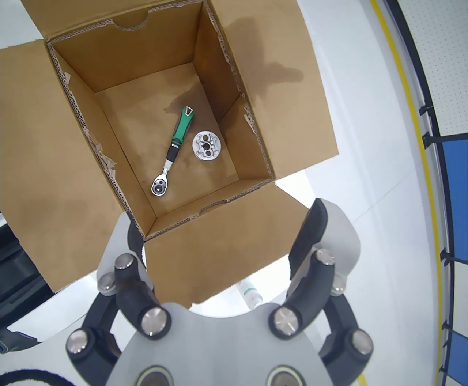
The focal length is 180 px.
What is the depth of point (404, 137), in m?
1.490
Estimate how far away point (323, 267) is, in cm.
7.2
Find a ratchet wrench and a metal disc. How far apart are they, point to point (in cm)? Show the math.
Ratchet wrench: at (175, 150), depth ≈ 38.0 cm
Metal disc: at (206, 146), depth ≈ 36.8 cm
Offset in the image plane ≈ 6.9 cm
Depth offset = 38.0 - 36.8 = 1.2 cm
Straight-line distance = √(offset in the image plane² + depth offset²) = √(6.9² + 1.2²) = 7.0 cm
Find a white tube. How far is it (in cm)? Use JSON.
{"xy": [250, 292], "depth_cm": 40.8}
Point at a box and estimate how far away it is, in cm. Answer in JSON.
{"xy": [120, 66], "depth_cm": 30.4}
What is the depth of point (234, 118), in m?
0.328
